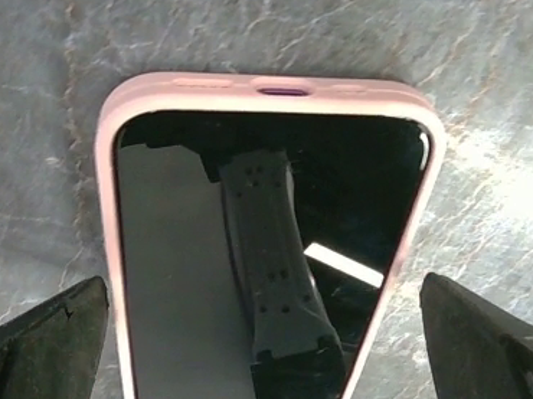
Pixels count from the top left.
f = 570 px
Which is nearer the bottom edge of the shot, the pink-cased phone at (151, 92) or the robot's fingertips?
the robot's fingertips
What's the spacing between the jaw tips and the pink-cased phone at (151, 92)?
61 millimetres
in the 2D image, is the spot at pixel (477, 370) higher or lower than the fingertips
lower
